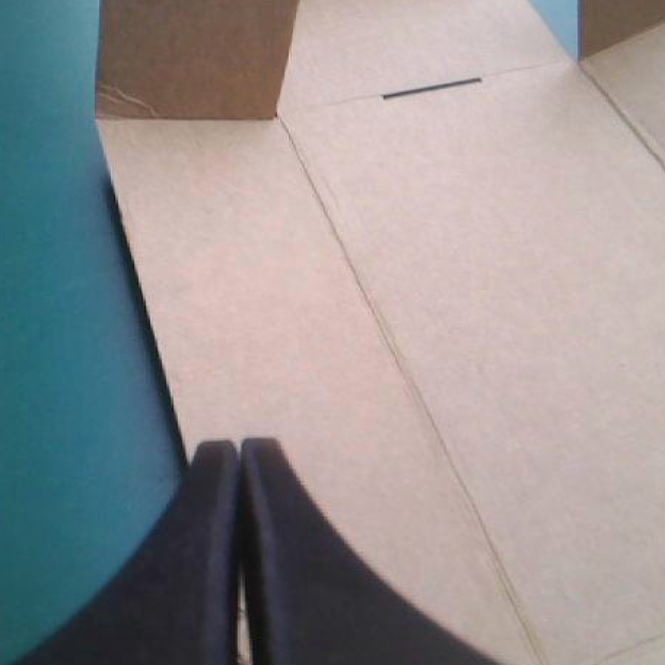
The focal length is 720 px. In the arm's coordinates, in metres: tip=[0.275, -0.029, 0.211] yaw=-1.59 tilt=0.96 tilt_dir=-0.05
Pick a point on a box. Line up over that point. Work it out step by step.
Box: at (429, 280)
Spot straight below the gripper: (224, 628)
Offset right in the image ≈ 0.085 m
Offset up in the image ≈ 0.129 m
Image right, in the arm's axes = (cos(yaw), sin(yaw)) = (cos(-1.59), sin(-1.59)) = (-0.019, -1.000)
Image up, in the arm's axes = (-sin(yaw), cos(yaw)) = (1.000, -0.019)
Move = offset right · image right + offset up · image up = 0.085 · (-0.019, -1.000) + 0.129 · (1.000, -0.019) = (0.127, -0.087) m
New position = tip + move = (0.275, -0.029) + (0.127, -0.087) = (0.402, -0.116) m
Distance to move = √(0.127² + (-0.087)²) = 0.154 m
Lined up to begin with (within 0.02 m)? 0.154 ≥ 0.02, so no
